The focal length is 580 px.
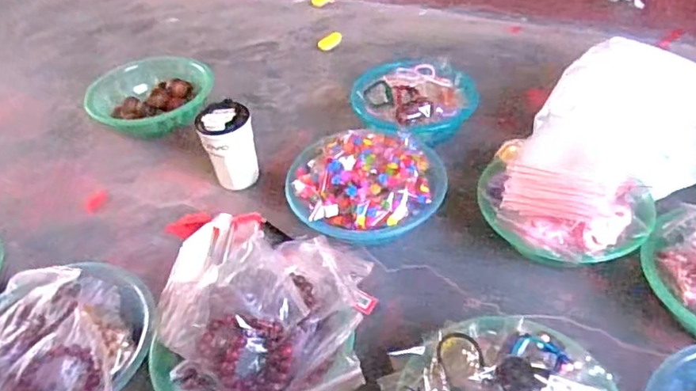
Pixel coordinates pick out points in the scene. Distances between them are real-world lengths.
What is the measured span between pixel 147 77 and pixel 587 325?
946mm

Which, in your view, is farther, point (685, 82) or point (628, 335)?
point (685, 82)

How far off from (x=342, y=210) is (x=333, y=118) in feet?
1.074

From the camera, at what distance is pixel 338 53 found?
130.5 cm

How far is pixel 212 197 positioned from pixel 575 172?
22.99 inches

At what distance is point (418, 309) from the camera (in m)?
0.794

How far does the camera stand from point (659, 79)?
102.8cm

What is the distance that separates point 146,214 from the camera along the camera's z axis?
97.0 centimetres

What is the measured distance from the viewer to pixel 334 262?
2.393 feet

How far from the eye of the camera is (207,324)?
0.654 metres

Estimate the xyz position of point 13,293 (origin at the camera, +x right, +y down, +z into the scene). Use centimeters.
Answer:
(-43.9, 12.8, 77.8)

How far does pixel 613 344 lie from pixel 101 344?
630 millimetres

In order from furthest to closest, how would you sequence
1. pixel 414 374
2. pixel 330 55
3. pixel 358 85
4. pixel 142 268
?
pixel 330 55 → pixel 358 85 → pixel 142 268 → pixel 414 374

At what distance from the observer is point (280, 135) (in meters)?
1.081

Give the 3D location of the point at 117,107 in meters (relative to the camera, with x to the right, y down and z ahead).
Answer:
(-0.451, -0.174, 1.149)

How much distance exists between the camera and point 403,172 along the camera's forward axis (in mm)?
854

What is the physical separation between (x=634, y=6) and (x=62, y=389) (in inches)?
51.89

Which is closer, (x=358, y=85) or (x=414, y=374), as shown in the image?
(x=414, y=374)

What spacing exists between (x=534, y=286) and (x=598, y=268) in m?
0.089

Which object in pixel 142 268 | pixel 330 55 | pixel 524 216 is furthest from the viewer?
pixel 330 55

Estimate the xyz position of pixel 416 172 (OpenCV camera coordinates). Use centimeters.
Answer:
(10.4, -3.4, 87.3)

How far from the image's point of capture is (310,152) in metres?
0.917

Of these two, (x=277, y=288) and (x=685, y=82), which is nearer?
(x=277, y=288)
